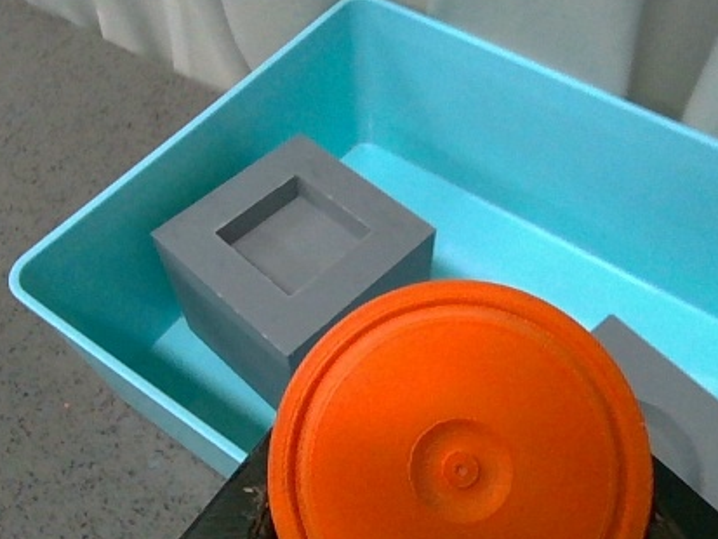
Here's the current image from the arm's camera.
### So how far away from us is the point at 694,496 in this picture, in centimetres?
8.0 centimetres.

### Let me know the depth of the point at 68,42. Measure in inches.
20.7 inches.

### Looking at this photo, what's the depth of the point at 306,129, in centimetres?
39.4 centimetres.

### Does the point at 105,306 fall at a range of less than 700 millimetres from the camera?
Yep.

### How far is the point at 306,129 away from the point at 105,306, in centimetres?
15.0 centimetres.

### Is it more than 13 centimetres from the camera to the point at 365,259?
Yep.

